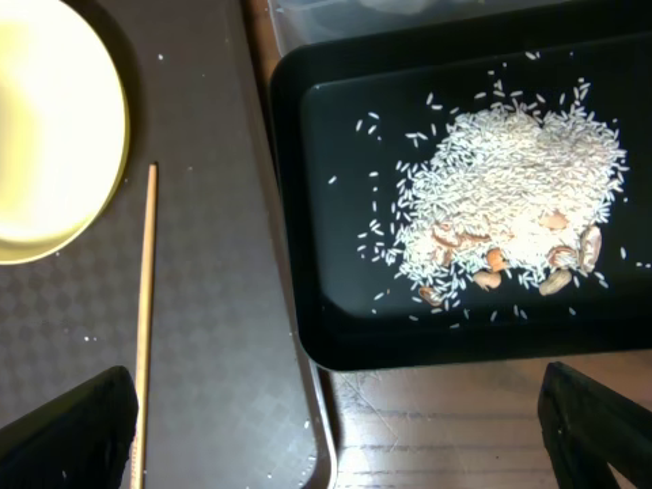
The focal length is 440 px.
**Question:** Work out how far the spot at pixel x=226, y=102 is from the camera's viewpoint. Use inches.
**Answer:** 11.5

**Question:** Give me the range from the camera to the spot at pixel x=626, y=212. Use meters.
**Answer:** 0.262

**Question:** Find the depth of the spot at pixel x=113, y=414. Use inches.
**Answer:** 3.4

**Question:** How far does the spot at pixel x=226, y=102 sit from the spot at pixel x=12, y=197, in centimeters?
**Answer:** 17.2

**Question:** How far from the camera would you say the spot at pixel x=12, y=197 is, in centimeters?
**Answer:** 31.5

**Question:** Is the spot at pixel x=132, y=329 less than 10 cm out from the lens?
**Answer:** No.

